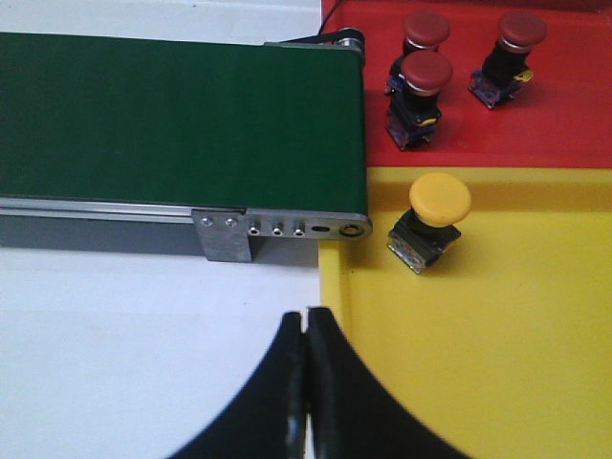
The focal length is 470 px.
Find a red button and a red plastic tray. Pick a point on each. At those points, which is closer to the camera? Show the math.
Red button: at (521, 28), depth ≈ 37.2 cm
Red plastic tray: at (556, 124), depth ≈ 42.4 cm
Depths: 37.2 < 42.4
Closer to the camera: red button
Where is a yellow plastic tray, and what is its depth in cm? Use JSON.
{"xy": [490, 343], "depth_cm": 31.9}
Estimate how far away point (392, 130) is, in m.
0.405
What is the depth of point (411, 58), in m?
0.354
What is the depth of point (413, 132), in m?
0.383
